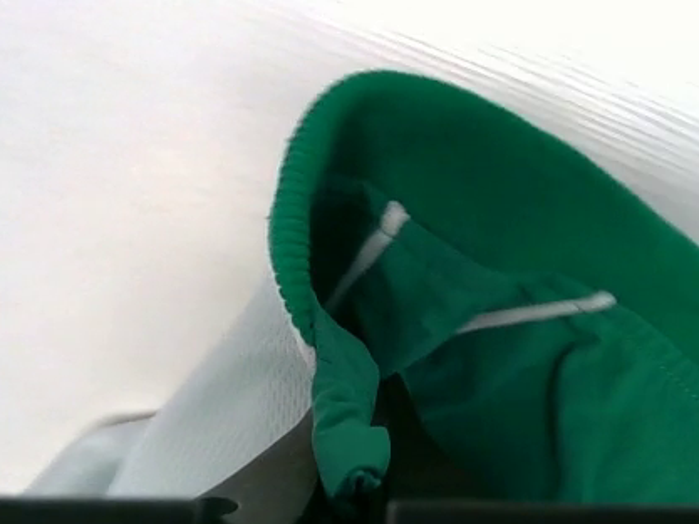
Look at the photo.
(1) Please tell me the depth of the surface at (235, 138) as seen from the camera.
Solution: 19.7 cm from the camera.
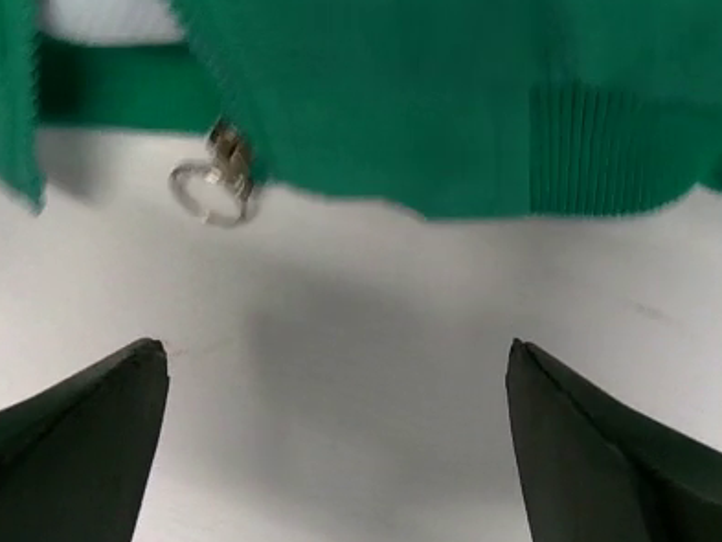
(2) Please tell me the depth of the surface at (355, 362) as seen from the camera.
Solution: 19.0 cm from the camera.
